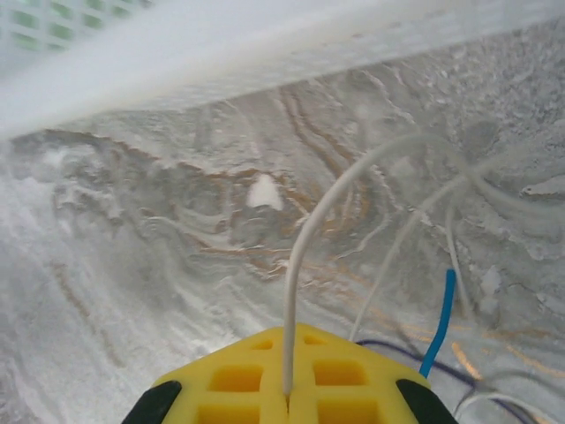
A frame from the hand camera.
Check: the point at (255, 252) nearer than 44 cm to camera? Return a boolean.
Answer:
True
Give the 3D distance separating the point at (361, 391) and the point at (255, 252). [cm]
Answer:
12.0 cm.
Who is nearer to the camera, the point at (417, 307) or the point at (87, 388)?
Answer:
The point at (417, 307).
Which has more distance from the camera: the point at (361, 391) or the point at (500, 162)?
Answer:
The point at (500, 162).
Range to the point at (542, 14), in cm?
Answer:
11.5 cm.
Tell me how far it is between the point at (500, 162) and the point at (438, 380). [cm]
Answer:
8.4 cm.
